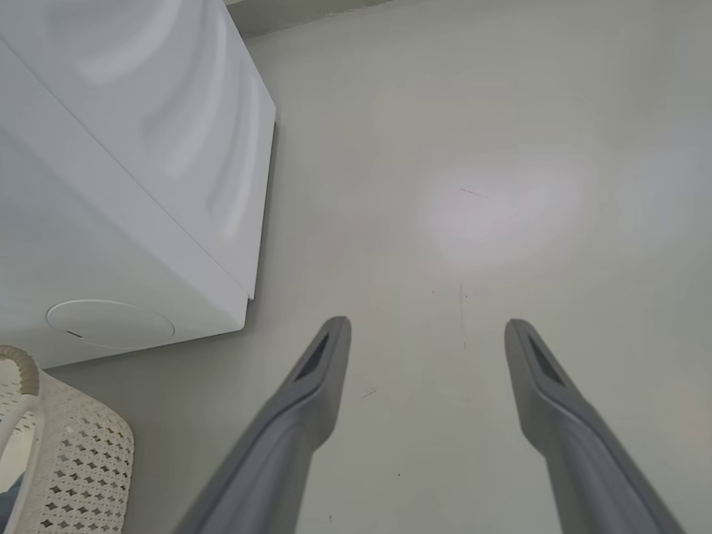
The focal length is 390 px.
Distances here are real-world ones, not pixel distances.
- d(the point at (354,451), the point at (398,165)): 0.342 m
- pixel of the round cover: (109,324)
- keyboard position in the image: Not in the image
